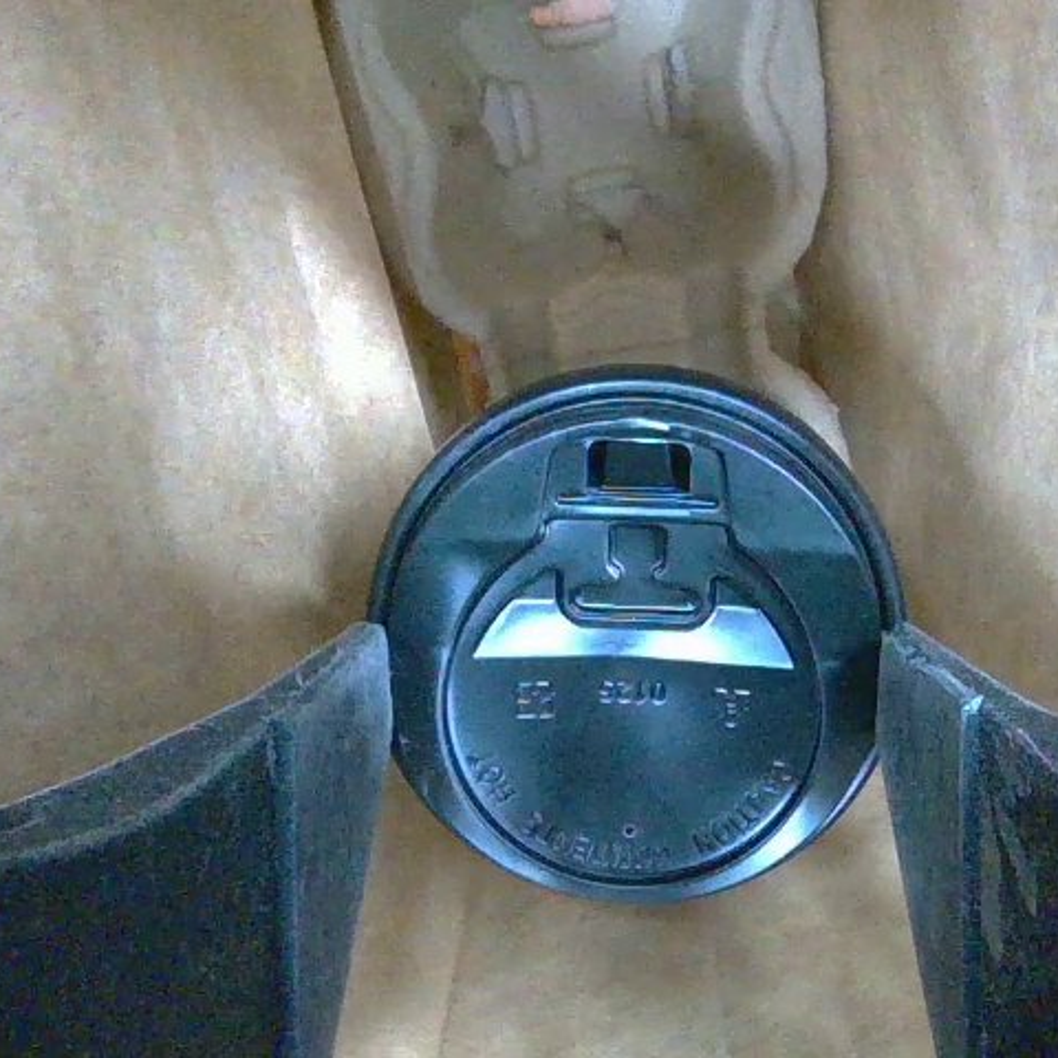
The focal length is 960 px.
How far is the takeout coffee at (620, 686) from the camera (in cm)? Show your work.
Actual span ~ 7.8 cm
Edges: (582, 894), (680, 372)
Span in pixels = sqrt((680 - 582)**2 + (894 - 372)**2) = 531 px
Distance = focal length * actual span / span in pixels = 960 * 7.8 / 531 = 14.1 cm
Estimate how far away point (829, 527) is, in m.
0.141
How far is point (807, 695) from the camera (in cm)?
14.2
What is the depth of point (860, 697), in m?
0.142
